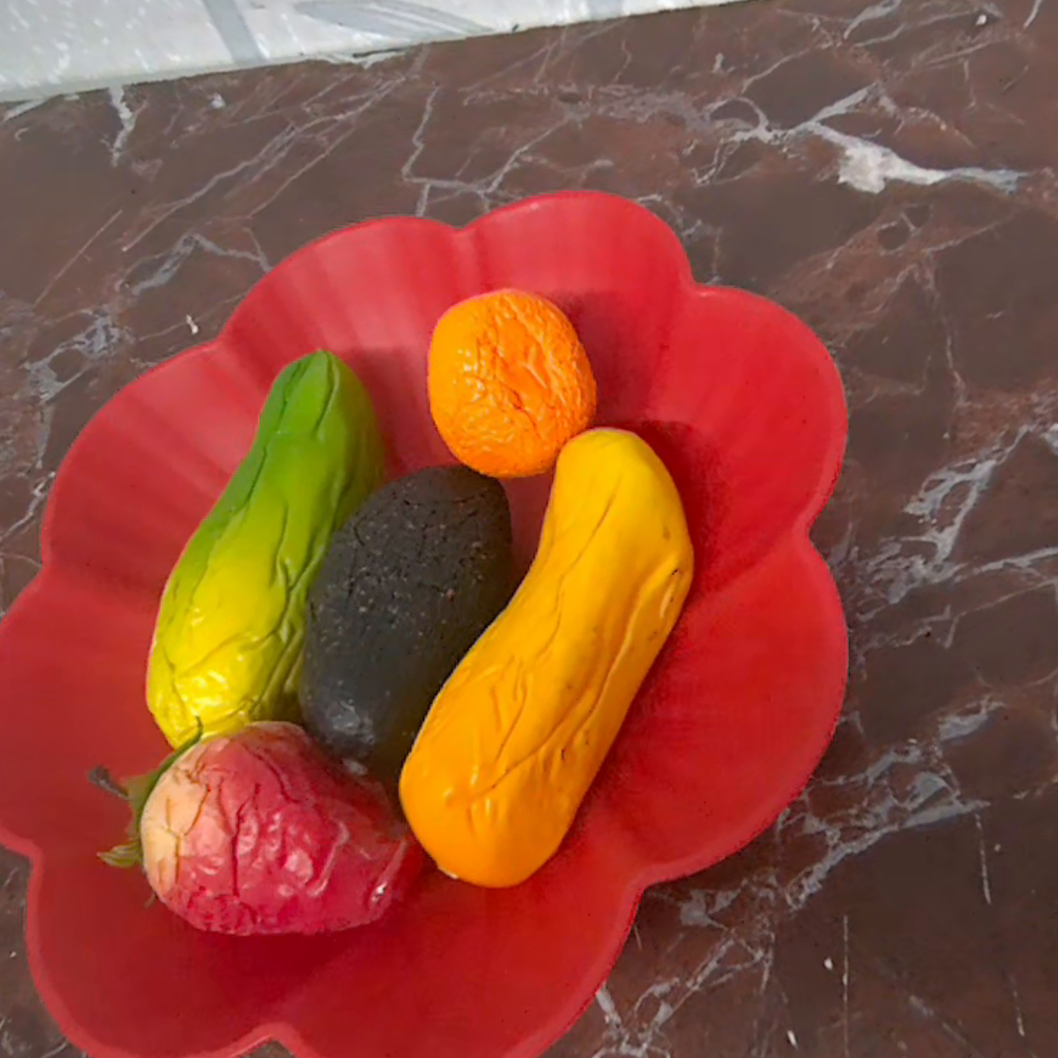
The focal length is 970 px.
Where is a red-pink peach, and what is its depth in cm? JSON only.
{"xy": [270, 830], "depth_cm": 23.5}
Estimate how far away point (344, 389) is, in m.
0.306
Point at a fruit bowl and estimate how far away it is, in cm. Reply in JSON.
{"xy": [753, 665], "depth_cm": 24.9}
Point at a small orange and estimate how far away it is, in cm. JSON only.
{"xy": [509, 383], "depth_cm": 27.6}
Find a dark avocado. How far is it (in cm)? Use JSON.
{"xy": [402, 615], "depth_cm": 26.2}
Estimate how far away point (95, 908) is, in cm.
24.8
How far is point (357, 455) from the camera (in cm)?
30.5
